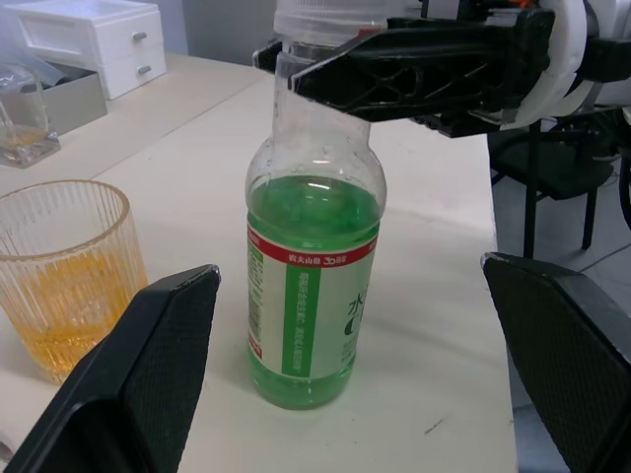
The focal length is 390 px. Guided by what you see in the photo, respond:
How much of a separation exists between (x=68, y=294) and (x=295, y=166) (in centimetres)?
12.1

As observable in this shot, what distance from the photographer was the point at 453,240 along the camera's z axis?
0.354 metres

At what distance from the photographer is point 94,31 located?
1.676ft

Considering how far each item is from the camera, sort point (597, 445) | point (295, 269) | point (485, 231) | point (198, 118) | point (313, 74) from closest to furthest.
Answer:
point (597, 445) → point (313, 74) → point (295, 269) → point (485, 231) → point (198, 118)

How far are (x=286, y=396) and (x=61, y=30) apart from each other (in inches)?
22.48

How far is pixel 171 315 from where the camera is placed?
7.1 centimetres

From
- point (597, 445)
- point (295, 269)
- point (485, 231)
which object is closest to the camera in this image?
point (597, 445)

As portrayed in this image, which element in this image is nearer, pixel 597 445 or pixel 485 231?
pixel 597 445

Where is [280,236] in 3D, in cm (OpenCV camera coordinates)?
(-1.4, 0.2, 16.1)

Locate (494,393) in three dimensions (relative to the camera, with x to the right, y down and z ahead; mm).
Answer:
(108, 97, 232)

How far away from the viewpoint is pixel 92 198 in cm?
21.3

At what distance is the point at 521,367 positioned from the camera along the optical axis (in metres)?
0.085

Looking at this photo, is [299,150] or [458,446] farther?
[458,446]

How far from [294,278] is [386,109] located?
0.257 ft

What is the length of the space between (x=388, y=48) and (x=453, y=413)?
0.198 metres

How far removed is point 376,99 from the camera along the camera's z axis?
0.122 meters

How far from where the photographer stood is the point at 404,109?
126 millimetres

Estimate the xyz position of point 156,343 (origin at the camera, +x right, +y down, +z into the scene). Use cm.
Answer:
(-2.6, 1.8, 6.4)

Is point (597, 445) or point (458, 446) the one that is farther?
point (458, 446)

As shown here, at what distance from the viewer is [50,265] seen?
16.9cm

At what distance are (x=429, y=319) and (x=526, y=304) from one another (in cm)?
20.3

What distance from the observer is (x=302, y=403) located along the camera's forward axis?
210 millimetres

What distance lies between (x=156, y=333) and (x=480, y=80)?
4.82 inches
